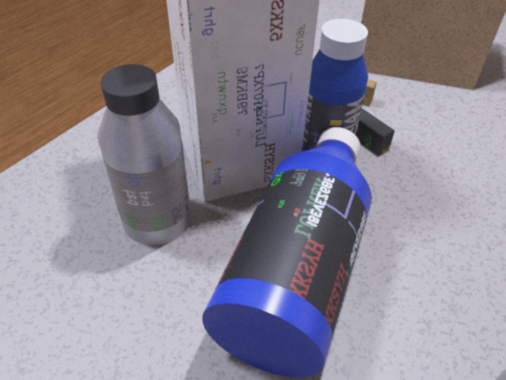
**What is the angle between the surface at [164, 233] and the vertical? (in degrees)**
1

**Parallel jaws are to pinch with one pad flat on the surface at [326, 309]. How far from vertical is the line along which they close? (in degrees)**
54

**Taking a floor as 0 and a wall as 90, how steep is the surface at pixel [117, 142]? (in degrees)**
64

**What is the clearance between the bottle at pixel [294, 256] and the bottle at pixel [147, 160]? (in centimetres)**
5

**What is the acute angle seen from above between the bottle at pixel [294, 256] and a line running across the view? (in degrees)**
69

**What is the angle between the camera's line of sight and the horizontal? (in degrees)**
47

